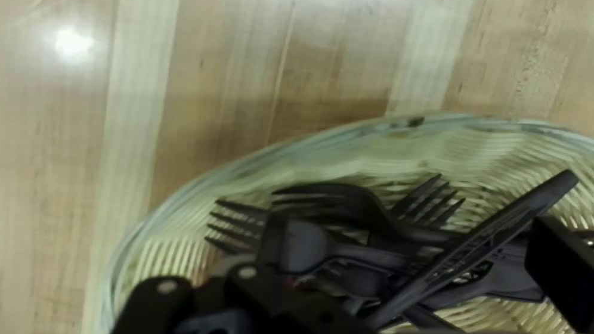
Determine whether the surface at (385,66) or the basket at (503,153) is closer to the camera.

basket at (503,153)

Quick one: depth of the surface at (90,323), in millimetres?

252

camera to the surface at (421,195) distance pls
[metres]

0.211

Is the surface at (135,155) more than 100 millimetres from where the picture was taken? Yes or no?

Yes

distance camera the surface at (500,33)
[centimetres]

20.3

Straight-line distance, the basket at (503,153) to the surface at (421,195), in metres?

0.045

